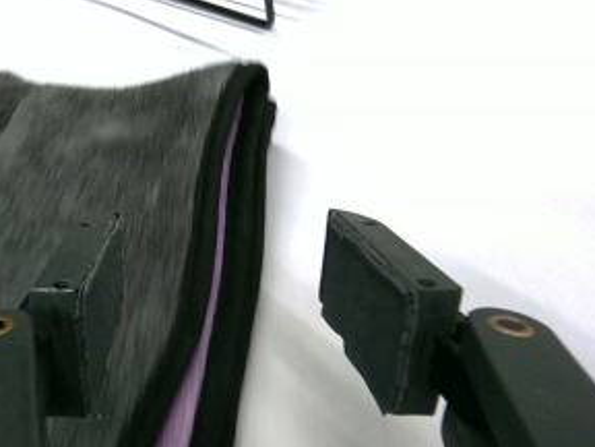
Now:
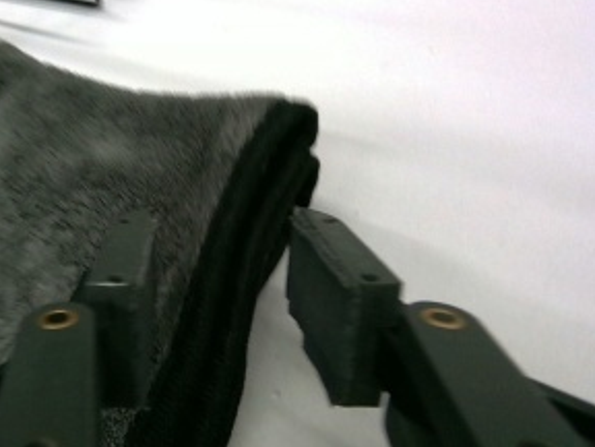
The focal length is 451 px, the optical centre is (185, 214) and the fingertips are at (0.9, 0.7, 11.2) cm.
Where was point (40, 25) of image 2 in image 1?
[203, 37]
